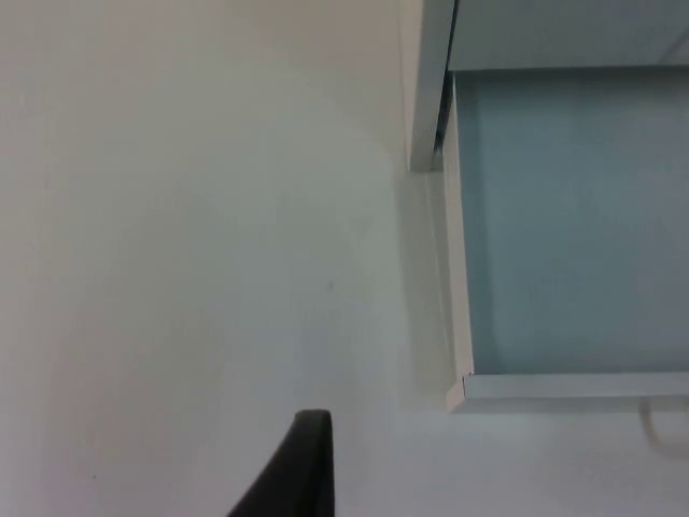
The range from the camera to the spot at (185,238) is 448 mm.
The actual distance between the spot at (526,207) and the spot at (94,56) is close to 352 mm.
Checking the spot at (312,469) against the spot at (222,60), the farther from the camera turns out to be the spot at (222,60).
The spot at (526,207) sits 444 mm from the camera.
Measured point to point, the spot at (118,350) and the spot at (312,469) are 350 mm apart.
The scene depth at the spot at (118,350) is 415 mm.
The distance from the camera to the spot at (94,56) is 524 mm.
The scene depth at the spot at (279,207) is 456 mm.
